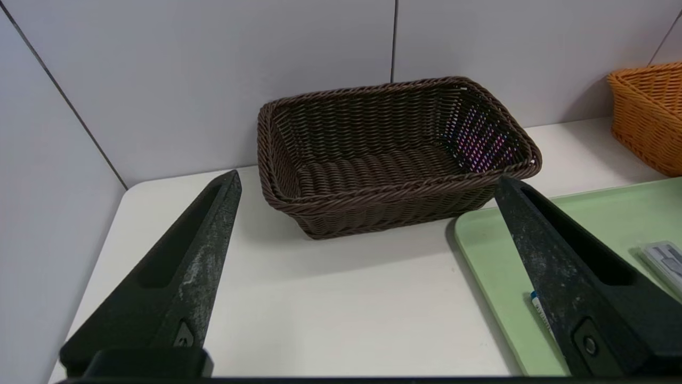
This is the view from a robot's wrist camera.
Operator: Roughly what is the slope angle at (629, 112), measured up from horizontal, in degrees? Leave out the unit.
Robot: 68
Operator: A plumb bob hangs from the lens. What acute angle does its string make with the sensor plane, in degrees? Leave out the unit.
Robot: 44
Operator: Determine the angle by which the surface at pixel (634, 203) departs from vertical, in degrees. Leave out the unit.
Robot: 89
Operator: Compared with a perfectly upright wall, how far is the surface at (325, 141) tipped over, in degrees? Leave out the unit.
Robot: 8
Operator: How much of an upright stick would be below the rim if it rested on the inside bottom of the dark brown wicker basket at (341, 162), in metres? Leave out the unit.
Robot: 0.09
